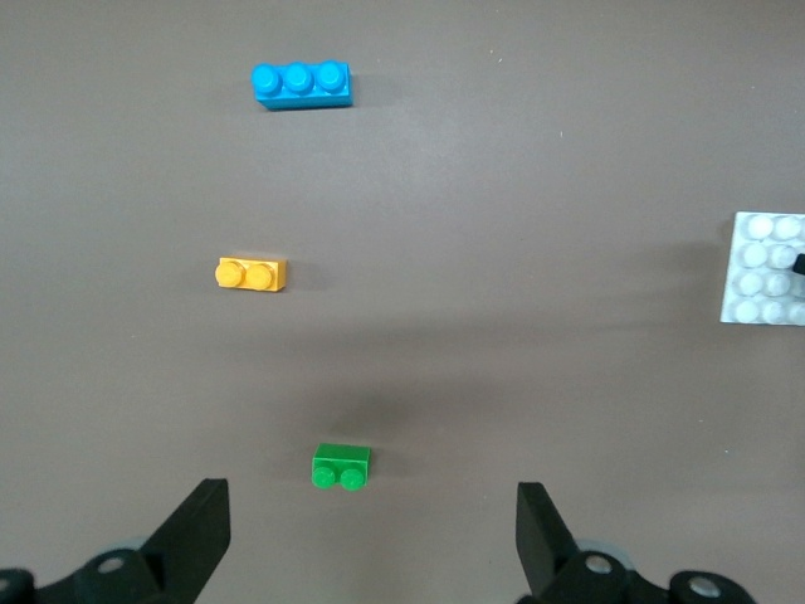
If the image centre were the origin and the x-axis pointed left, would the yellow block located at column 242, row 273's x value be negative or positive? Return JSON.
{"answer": "positive"}
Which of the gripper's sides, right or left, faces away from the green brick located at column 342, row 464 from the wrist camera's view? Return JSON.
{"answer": "right"}
